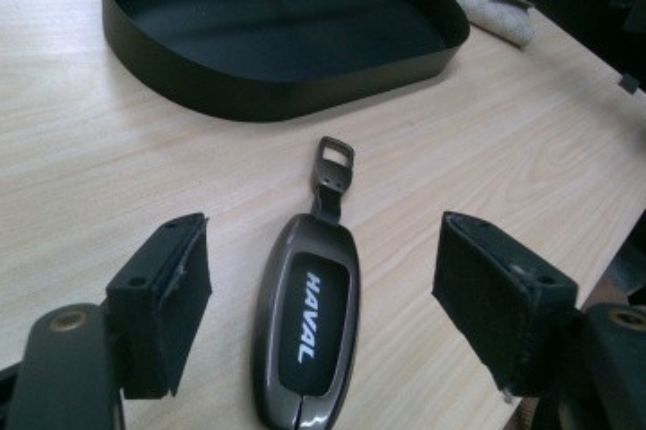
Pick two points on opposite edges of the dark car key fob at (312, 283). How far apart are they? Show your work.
Actual span ~ 3.8 cm
Edges: (265, 277), (357, 290)
Apparent span = sqrt((357 - 265)**2 + (290 - 277)**2) = 93 px
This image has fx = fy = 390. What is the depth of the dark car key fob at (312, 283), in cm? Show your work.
Depth = focal length * actual span / apparent span = 390 * 3.8 / 93 = 15.9 cm
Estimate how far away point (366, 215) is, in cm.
20.7
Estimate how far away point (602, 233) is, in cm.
26.6
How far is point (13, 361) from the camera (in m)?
0.12
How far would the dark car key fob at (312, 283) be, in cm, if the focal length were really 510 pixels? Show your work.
Depth = focal length * actual span / apparent span = 510 * 3.8 / 93 = 20.8 cm
